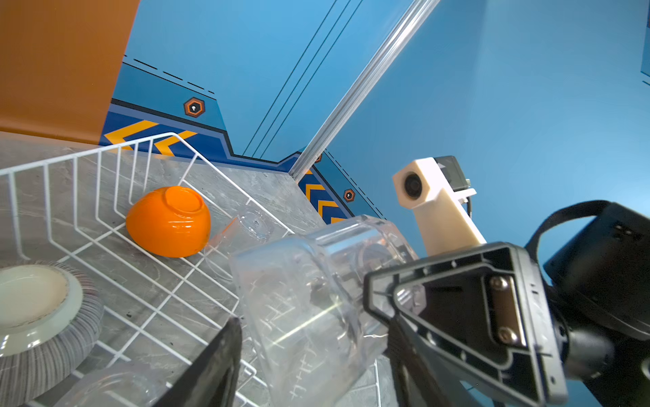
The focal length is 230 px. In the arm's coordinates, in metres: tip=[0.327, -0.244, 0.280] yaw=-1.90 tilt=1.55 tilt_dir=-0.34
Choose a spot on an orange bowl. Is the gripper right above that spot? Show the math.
Orange bowl: at (168, 219)
Spot straight below the gripper: below the image
Error right in the image ~ -0.108 m
Error up in the image ~ 0.207 m
Image right, in the arm's axes = (cos(yaw), sin(yaw)) = (cos(-1.90), sin(-1.90)) = (-0.323, -0.946)
Image up, in the arm's axes = (-sin(yaw), cos(yaw)) = (0.946, -0.323)
Move = error right * image right + error up * image up = -0.108 * (-0.323, -0.946) + 0.207 * (0.946, -0.323) = (0.231, 0.035) m
New position = tip + move = (0.327, -0.244) + (0.231, 0.035) = (0.558, -0.209) m
Distance to move = sqrt(0.231**2 + 0.035**2) = 0.234 m
Lined up (within 0.02 m)? 0.234 >= 0.02, so no
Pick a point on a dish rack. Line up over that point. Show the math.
Dish rack: at (170, 300)
Spot straight below the gripper: below the image
Error right in the image ~ -0.049 m
Error up in the image ~ 0.162 m
Image right, in the arm's axes = (cos(yaw), sin(yaw)) = (cos(-1.90), sin(-1.90)) = (-0.323, -0.946)
Image up, in the arm's axes = (-sin(yaw), cos(yaw)) = (0.946, -0.323)
Move = error right * image right + error up * image up = -0.049 * (-0.323, -0.946) + 0.162 * (0.946, -0.323) = (0.169, -0.006) m
New position = tip + move = (0.327, -0.244) + (0.169, -0.006) = (0.496, -0.250) m
Distance to move = sqrt(0.169**2 + (-0.006)**2) = 0.169 m
Lined up already (within 0.02 m)? 0.169 >= 0.02, so no
